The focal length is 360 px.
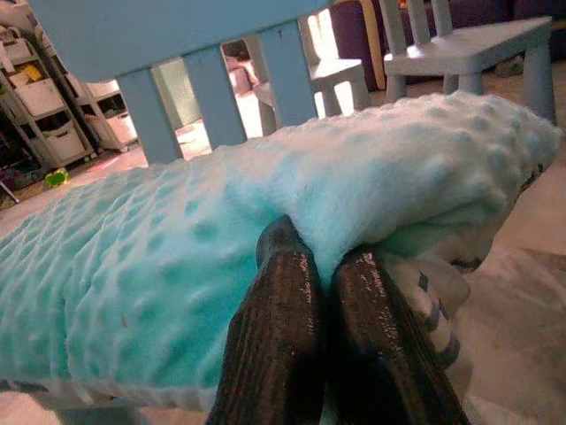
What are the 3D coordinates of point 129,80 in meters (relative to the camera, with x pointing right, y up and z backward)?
(-0.180, 0.157, -0.415)

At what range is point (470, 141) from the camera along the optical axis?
0.110 metres

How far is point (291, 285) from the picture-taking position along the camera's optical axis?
6.6 centimetres

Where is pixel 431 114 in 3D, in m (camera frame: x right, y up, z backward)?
(0.052, 0.035, -0.124)

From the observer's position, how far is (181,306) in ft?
0.368

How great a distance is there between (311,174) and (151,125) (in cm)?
39.4

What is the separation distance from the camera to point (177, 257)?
0.116m

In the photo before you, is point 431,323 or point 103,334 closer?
point 431,323

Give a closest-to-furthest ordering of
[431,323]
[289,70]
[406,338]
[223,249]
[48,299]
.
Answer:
[406,338], [431,323], [223,249], [48,299], [289,70]

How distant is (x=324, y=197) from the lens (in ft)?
0.276

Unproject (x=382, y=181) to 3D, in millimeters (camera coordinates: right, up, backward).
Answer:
(23, 8, -84)

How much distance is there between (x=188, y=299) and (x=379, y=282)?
6.6 centimetres

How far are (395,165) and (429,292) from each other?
3.4 cm

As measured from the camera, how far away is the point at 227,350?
2.52 inches

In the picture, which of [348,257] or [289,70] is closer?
[348,257]

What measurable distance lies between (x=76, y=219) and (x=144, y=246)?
0.081 meters

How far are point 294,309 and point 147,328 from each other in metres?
0.075

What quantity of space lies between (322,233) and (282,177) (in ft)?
0.085

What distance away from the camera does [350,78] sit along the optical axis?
1012mm

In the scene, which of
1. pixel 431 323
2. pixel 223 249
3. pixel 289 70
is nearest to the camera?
pixel 431 323

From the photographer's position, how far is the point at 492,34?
85.9 centimetres

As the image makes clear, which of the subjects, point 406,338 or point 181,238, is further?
point 181,238

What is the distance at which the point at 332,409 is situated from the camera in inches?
2.82
